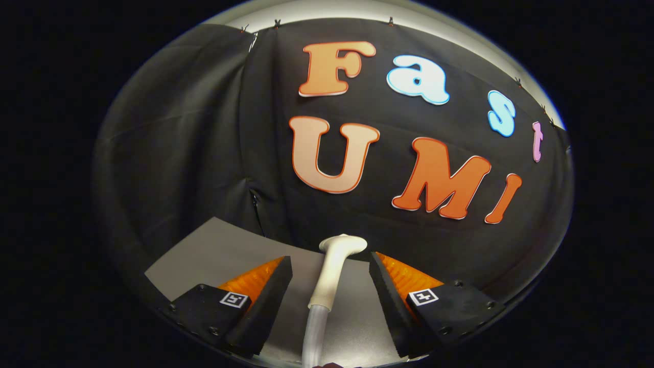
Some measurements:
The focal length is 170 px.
hey which is further back, the point at (406, 115) or the point at (331, 158)
=> point at (331, 158)
When you look at this picture and think about how far things are from the camera, which would you say is nearer, the point at (444, 123) or the point at (358, 293)?
=> point at (358, 293)
I'd like the distance from the camera to the point at (324, 118). Report lengths in centimetres. Just the number.
=> 56.1
How much distance separates the camera from the point at (426, 107)? Report lengths in centimetres. Just the number.
=> 44.4
What's the spatial distance between the point at (381, 129) and the point at (324, 118)? Report lengths in centimetres. Just the number.
=> 21.3
At what distance from the camera does the point at (381, 129) appear? Report lengths in centimetres. Just the number.
=> 52.3
